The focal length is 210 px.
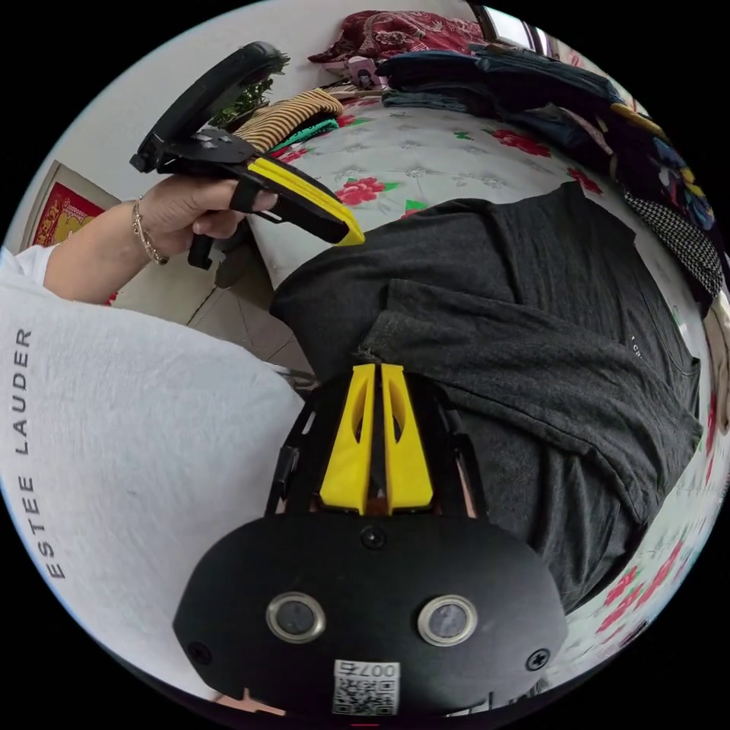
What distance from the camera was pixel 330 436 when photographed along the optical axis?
7.9 centimetres

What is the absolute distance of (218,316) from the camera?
152.3 centimetres

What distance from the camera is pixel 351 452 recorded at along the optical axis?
73 millimetres

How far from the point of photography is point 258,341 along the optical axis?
1.355 meters

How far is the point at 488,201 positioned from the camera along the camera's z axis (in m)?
0.194

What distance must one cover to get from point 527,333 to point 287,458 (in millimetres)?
214

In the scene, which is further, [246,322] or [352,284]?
[246,322]

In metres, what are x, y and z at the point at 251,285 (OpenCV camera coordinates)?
(-0.714, -0.535, 1.137)

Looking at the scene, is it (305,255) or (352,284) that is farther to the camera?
(305,255)

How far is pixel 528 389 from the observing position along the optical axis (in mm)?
157

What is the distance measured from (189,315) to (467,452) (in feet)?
7.670

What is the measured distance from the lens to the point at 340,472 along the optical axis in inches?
2.62

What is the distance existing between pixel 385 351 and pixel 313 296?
0.115 metres

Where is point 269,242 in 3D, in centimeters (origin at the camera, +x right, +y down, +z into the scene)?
(-17.3, -23.0, 31.3)

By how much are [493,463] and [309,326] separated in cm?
23.4

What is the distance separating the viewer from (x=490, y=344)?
0.571 feet

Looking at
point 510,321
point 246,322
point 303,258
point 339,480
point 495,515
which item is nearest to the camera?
point 339,480

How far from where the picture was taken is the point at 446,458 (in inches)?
2.72

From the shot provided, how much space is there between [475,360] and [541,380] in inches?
2.61

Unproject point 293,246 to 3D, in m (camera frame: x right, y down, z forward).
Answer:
(-0.116, -0.195, 0.287)

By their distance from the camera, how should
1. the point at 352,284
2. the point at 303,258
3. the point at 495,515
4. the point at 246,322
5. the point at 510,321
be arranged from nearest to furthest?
the point at 495,515, the point at 510,321, the point at 352,284, the point at 303,258, the point at 246,322
